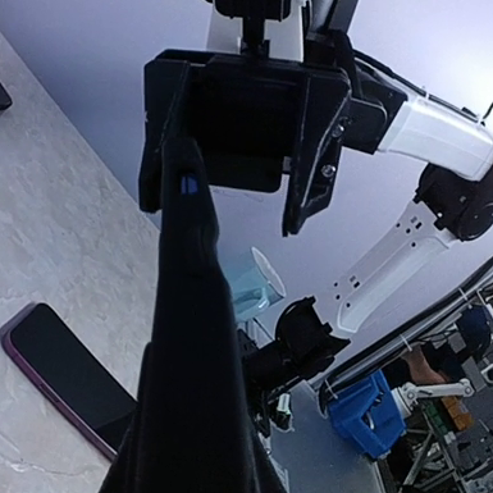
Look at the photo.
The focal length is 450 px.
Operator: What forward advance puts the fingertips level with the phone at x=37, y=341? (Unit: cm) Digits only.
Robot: 17.2
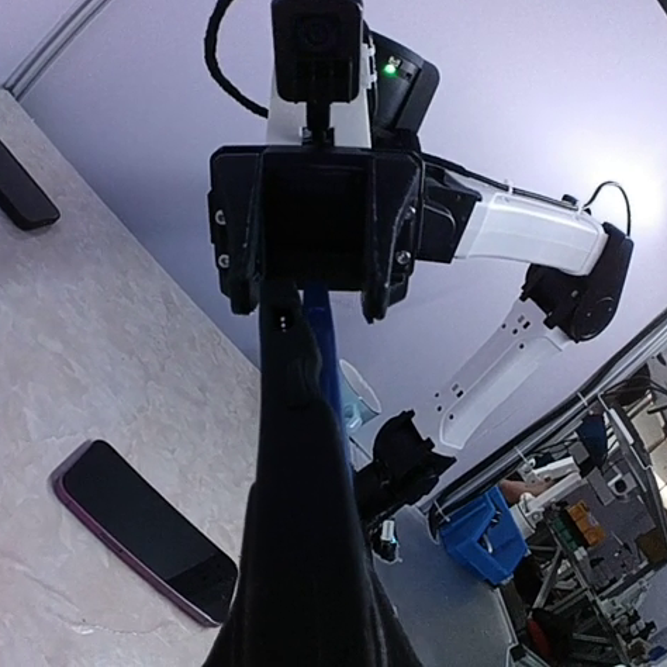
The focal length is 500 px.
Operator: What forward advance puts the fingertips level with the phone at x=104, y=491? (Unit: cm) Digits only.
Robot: 16.1
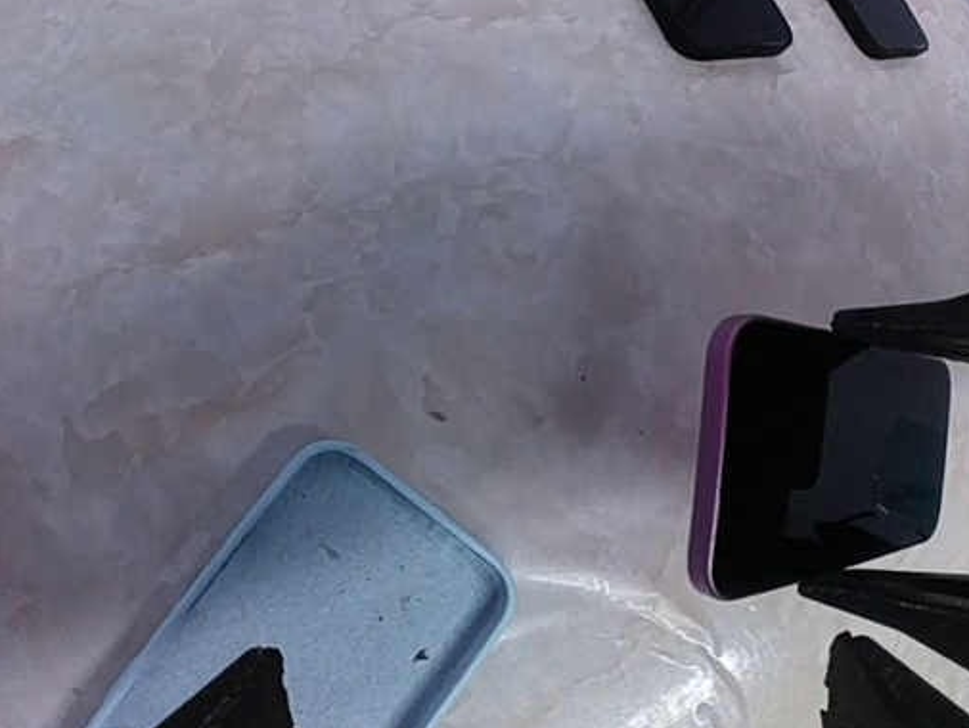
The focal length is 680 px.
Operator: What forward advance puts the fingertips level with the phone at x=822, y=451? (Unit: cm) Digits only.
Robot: 8.0
